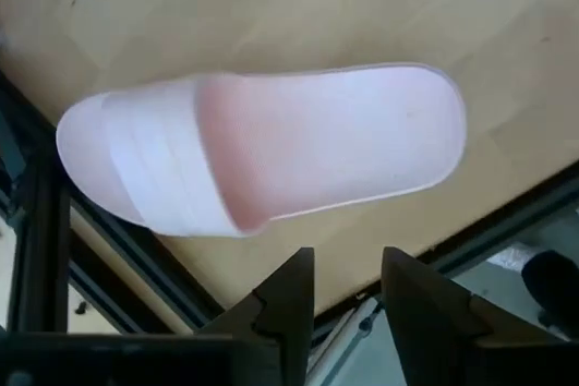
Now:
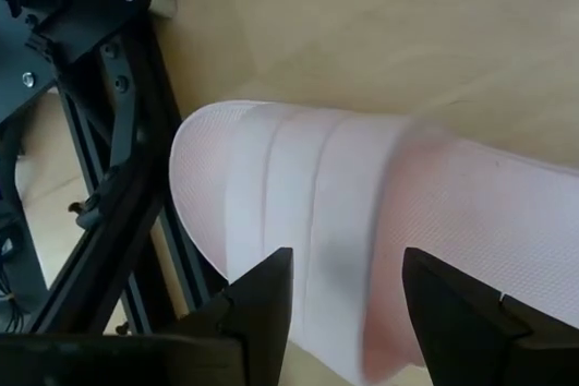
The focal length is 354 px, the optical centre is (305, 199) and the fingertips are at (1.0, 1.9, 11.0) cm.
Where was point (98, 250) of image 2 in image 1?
[36, 247]
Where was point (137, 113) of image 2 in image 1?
[14, 131]
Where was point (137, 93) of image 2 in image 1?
[5, 115]
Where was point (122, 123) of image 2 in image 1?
[5, 144]
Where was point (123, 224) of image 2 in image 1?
[47, 220]
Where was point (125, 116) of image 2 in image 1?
[5, 137]
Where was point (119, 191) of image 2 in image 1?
[32, 191]
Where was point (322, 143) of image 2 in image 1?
[158, 108]
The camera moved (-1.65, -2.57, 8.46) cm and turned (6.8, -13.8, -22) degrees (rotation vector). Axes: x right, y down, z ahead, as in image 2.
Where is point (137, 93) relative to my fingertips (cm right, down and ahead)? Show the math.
Same point in image 1: (5, 115)
Lens distortion: small, but the point shifts too little to triangulate reliably
Estimated depth ≈ 19.4 cm
Right of the camera = (x - centre x) * depth / focal length = (137 - 305) * 19.4 / 354 = -9.2 cm
Down from the camera = (y - centre y) * depth / focal length = (93 - 199) * 19.4 / 354 = -5.8 cm
From the fingertips = (right, down, depth) - fingertips = (-9.2, -5.8, 19.4) - (1.0, 1.9, 11.0) = (-10.2, -7.7, 8.4) cm
If I closed now, would that point be between the fingertips? no
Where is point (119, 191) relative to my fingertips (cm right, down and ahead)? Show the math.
Same point in image 1: (32, 191)
Lens distortion: small
Corrected for the turn = (32, 191) rotated by (-6.8, 13.8, 22) degrees = (160, 158)
Parallax in x = 160 - 119 = 41 px
Pixels from centre = 160 - 305 = -145 px
Depth = (focal length * move right - pixels from centre * move ahead) / parallax = (354 * (-1.65) - (-145) * 8.46) / 41 = (-584.1 - (-1226.7)) / 41 = 642.6 / 41 = 15.7 cm
Right of the camera = (x - centre x) * depth / focal length = (119 - 305) * 15.7 / 354 = -8.2 cm
Down from the camera = (y - centre y) * depth / focal length = (191 - 199) * 15.7 / 354 = -0.4 cm
From the fingertips = (right, down, depth) - fingertips = (-8.2, -0.4, 15.7) - (1.0, 1.9, 11.0) = (-9.2, -2.3, 4.7) cm
If I closed now, would that point be between the fingertips? no
